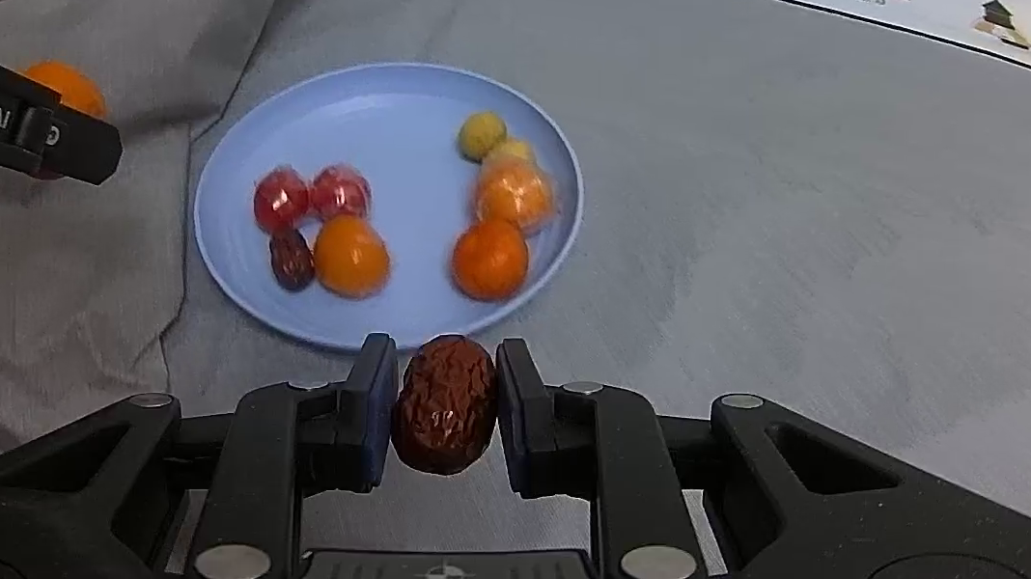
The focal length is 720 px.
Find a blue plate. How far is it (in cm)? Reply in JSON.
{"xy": [392, 120], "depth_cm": 42.8}
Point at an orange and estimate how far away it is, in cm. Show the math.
Pixel: (348, 251)
Edges: (351, 215), (351, 296)
Span in pixels = 296 − 215 = 81 px
True span ≈ 3.8 cm
Depth = focal length × true span ÷ span in pixels = 720 × 3.8 ÷ 81 = 33.8 cm
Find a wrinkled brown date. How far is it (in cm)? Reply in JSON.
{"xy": [445, 407], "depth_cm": 11.9}
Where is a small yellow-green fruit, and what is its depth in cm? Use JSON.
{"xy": [483, 133], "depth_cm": 39.8}
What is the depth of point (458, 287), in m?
0.345
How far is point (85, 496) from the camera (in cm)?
6.4
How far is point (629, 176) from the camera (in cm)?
40.2
